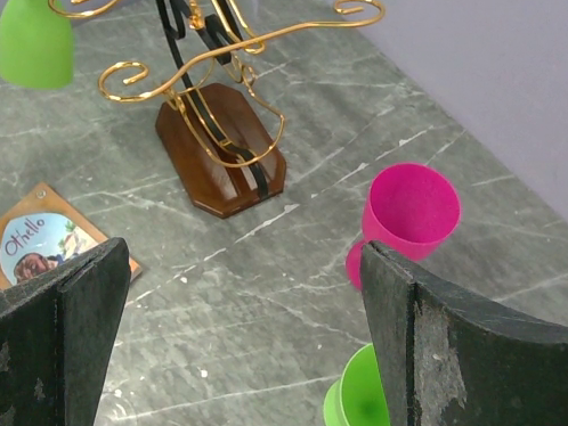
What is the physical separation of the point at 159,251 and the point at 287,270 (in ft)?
0.54

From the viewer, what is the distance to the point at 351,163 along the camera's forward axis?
2.051 feet

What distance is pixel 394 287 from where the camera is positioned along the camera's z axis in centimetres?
11.6

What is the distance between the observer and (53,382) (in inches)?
3.52

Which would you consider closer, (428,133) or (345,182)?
(345,182)

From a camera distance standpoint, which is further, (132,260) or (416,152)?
(416,152)

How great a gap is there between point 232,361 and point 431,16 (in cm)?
51.8

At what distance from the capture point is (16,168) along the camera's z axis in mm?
613

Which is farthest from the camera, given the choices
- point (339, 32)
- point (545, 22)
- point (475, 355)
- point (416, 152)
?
point (339, 32)

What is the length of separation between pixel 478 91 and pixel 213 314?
0.45 metres

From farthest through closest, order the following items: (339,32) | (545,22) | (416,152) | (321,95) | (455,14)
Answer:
(339,32) → (321,95) → (416,152) → (455,14) → (545,22)

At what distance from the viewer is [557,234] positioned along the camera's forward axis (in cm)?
58.1

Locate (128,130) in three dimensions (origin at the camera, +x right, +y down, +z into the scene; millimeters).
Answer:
(-230, -122, 646)

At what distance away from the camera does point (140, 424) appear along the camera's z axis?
0.47 m

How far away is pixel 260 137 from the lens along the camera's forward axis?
2.065ft

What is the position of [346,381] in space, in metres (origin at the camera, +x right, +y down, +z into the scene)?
(0.048, 0.130, 0.356)

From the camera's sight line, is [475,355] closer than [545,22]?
Yes

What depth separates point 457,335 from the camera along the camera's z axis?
0.08 m

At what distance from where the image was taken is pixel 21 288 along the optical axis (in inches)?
3.72

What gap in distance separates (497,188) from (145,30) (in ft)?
2.00

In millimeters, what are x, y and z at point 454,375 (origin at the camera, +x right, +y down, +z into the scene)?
(31, 29, 83)

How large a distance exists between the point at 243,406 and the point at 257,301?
0.375 ft

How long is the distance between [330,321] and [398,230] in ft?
0.43
